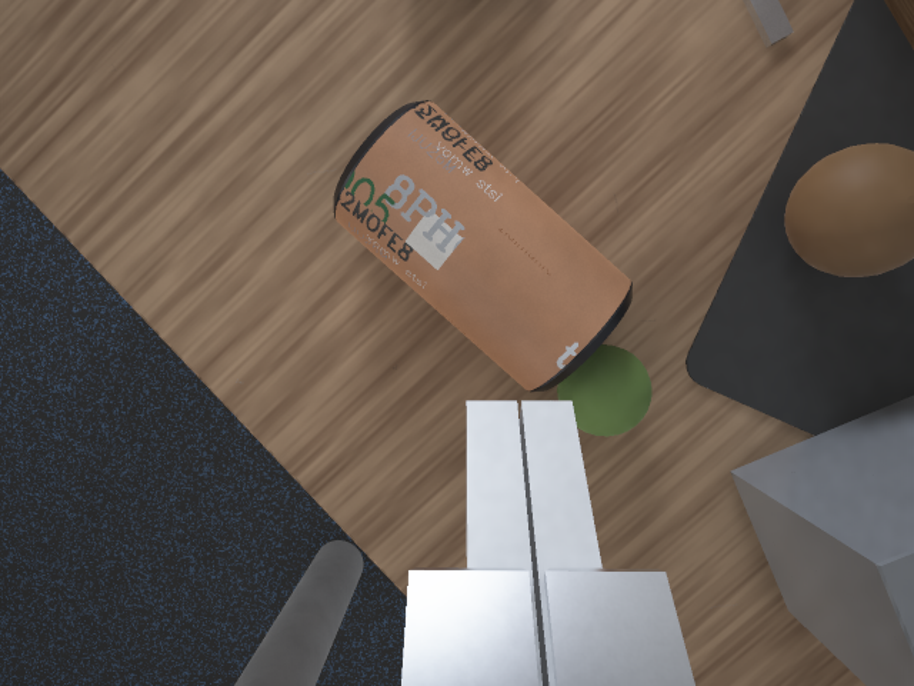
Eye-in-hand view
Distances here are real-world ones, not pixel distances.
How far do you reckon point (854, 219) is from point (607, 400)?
121 millimeters
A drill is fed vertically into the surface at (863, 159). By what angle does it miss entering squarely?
52 degrees
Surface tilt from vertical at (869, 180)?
55 degrees
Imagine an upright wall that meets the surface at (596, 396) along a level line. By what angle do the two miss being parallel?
68 degrees
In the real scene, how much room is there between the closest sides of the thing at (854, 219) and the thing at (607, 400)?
85 millimeters
